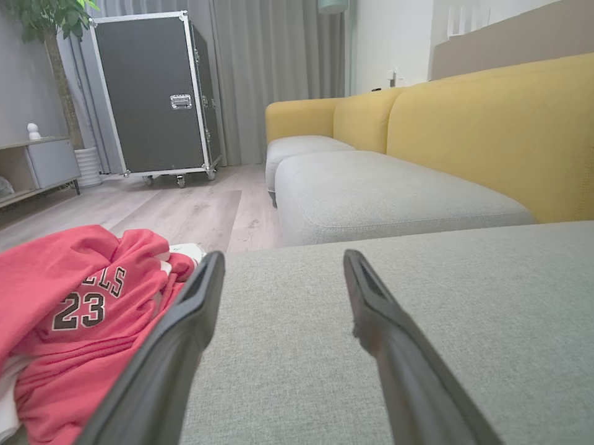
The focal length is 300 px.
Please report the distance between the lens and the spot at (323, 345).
about 255 mm
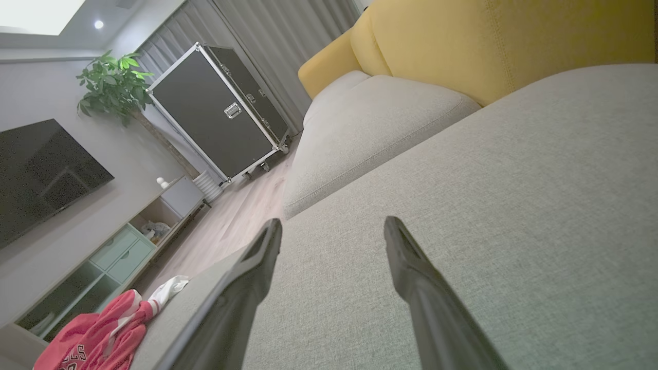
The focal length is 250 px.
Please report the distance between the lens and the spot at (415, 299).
about 74 mm
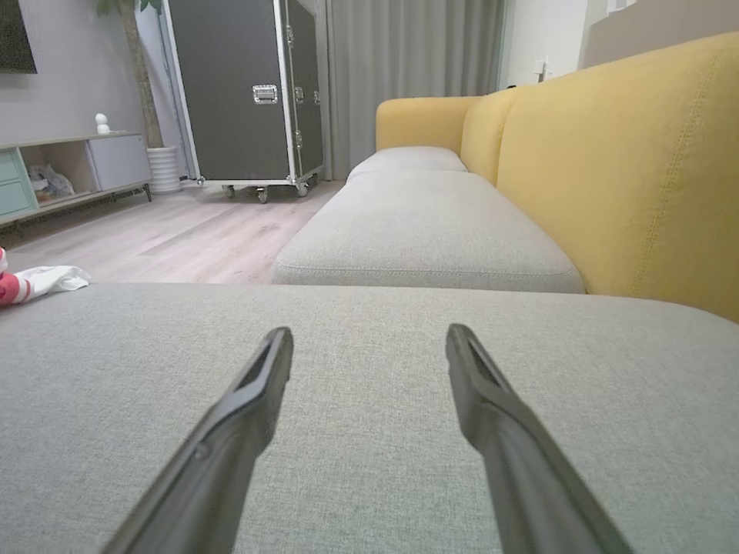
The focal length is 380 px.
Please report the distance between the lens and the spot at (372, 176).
about 1403 mm
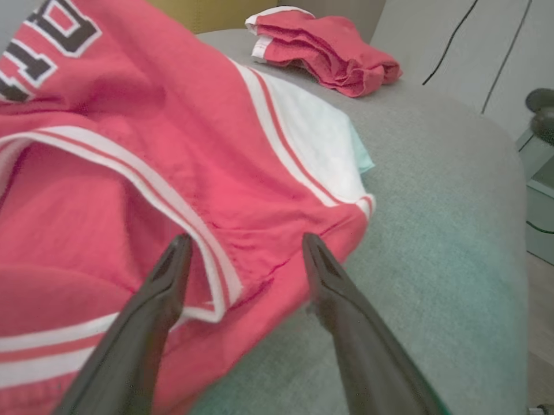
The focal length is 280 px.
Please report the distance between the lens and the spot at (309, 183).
about 131 mm
